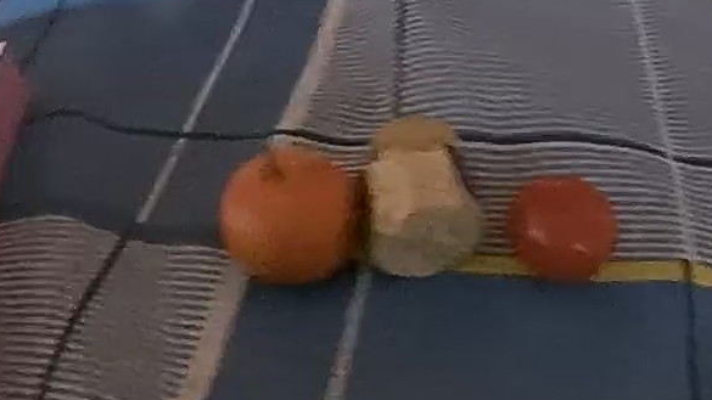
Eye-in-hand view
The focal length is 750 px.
(1) When swapping the small red tomato @ column 561, row 229 and the round orange fruit @ column 287, row 215, which object travels toward the right of the frame: the small red tomato @ column 561, row 229 or the round orange fruit @ column 287, row 215? Answer in JSON.
Solution: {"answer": "the round orange fruit"}
(2) Would a person facing the camera need to reach to their right to get the small red tomato @ column 561, row 229? Answer in JSON.
Solution: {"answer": "no"}
